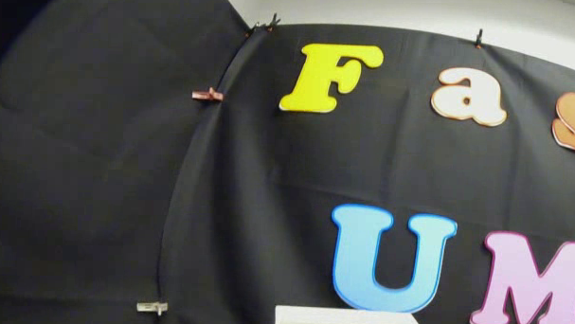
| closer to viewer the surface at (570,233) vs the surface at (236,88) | the surface at (570,233) |
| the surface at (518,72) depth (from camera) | 77.2cm |
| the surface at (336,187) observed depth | 81.2cm |
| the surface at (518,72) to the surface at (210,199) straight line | 110.4cm |
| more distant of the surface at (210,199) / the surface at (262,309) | the surface at (210,199) |
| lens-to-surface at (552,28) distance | 83.0cm |
